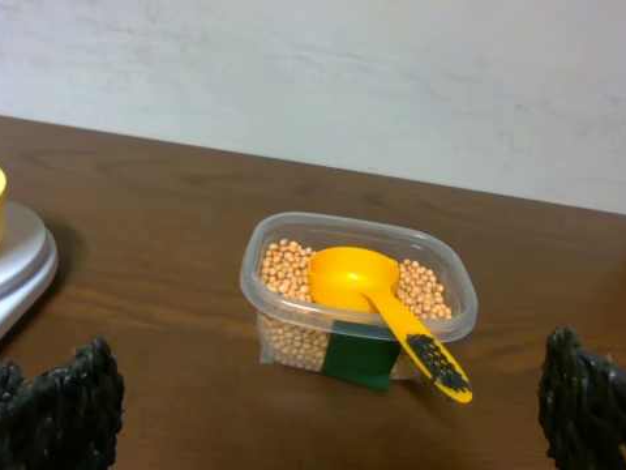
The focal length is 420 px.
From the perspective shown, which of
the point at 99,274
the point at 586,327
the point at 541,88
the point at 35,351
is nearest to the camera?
the point at 35,351

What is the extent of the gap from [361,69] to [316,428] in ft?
1.474

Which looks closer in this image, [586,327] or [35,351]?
[35,351]

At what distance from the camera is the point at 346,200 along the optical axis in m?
0.545

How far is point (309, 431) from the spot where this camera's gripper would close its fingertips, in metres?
0.196

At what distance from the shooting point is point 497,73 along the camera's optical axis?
55.8cm

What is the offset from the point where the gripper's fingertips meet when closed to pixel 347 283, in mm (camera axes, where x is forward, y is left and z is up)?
(204, -23, 0)

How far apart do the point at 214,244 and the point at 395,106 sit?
0.324 meters

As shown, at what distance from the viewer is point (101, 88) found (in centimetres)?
56.9

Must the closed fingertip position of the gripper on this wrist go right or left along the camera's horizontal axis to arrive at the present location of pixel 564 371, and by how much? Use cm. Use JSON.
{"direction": "right", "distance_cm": 4.8}

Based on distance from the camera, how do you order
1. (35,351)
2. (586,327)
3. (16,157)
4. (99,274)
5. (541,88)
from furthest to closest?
(541,88), (16,157), (586,327), (99,274), (35,351)

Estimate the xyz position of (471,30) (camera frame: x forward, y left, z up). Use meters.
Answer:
(0.530, -0.202, 0.260)

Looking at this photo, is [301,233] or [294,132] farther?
[294,132]

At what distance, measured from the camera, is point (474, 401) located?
30.6cm

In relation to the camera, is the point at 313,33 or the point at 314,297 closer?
the point at 314,297

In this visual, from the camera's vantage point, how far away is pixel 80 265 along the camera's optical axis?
368mm

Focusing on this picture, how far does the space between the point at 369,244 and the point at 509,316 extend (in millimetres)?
164

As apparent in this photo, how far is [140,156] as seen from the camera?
0.567 metres

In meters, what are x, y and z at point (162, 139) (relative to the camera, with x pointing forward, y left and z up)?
(0.607, 0.215, 0.137)

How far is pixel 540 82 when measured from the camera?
564 millimetres

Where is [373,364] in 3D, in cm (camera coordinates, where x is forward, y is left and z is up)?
(28.5, -4.1, -8.7)

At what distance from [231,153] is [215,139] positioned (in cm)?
2.9

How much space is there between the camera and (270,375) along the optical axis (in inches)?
11.82

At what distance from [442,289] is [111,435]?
0.267 metres

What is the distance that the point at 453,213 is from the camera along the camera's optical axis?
56.3 cm

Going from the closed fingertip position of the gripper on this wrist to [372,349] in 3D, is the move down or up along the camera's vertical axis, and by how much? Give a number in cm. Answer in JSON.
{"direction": "down", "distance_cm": 4.0}

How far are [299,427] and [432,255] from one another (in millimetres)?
165
